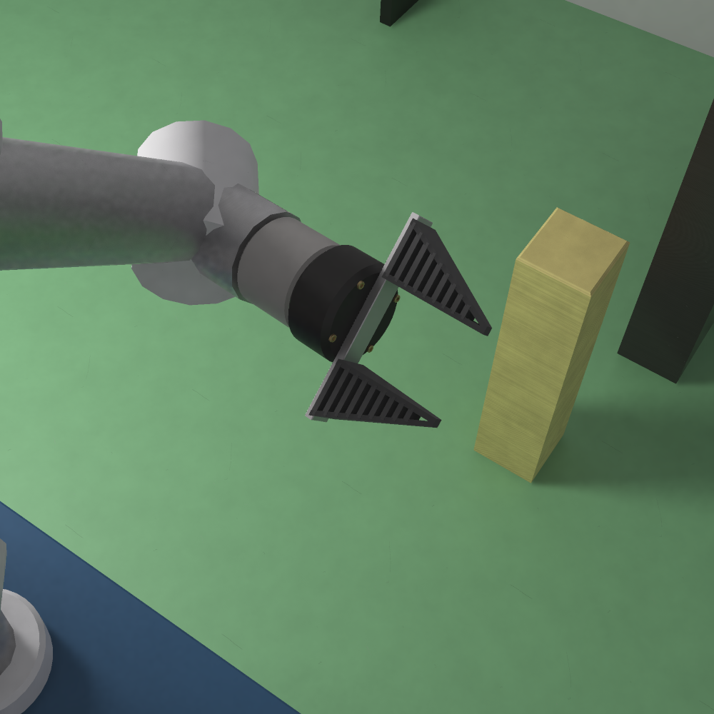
**Question:** I'd like to know which is nearer the camera: pixel (x=5, y=546) or pixel (x=508, y=273).
**Answer:** Pixel (x=5, y=546)

**Question:** From the camera, how far is pixel (x=30, y=278) (millimetres)? No need to be exact.
**Answer:** 2069 millimetres

**Question:** Along the viewing direction, how far away is pixel (x=379, y=194) (millimetres)? No need to be exact.
**Answer:** 2223 millimetres

**Question:** Which has the larger depth value, pixel (x=12, y=613) or pixel (x=28, y=250)?
**Answer:** Pixel (x=12, y=613)

**Question:** what depth is pixel (x=24, y=708) at
I need it in millimetres. No need to be exact.
**Answer:** 832 millimetres

